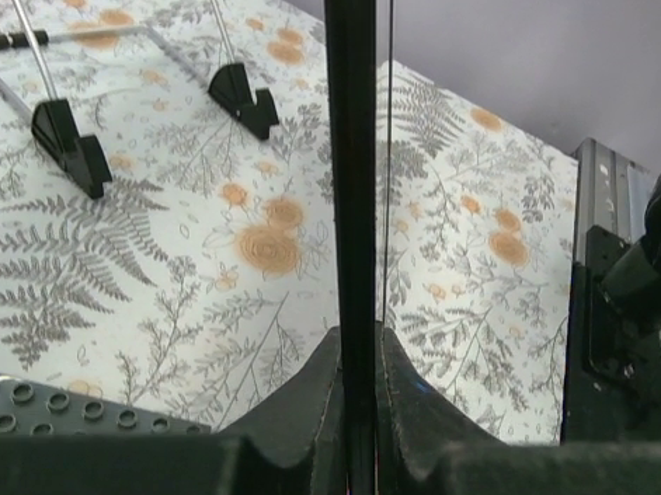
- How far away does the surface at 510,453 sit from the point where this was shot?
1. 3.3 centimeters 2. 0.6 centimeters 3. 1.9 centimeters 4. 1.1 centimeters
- 1. 3.3 centimeters
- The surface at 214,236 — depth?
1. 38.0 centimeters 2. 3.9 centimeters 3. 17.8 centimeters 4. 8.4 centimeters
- 1. 38.0 centimeters
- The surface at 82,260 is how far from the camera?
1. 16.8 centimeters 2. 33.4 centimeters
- 2. 33.4 centimeters
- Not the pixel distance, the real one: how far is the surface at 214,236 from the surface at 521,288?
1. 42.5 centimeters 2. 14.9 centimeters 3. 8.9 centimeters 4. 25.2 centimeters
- 4. 25.2 centimeters
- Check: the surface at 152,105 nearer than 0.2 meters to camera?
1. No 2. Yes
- 1. No
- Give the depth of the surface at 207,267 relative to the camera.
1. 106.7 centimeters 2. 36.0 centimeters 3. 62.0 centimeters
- 2. 36.0 centimeters
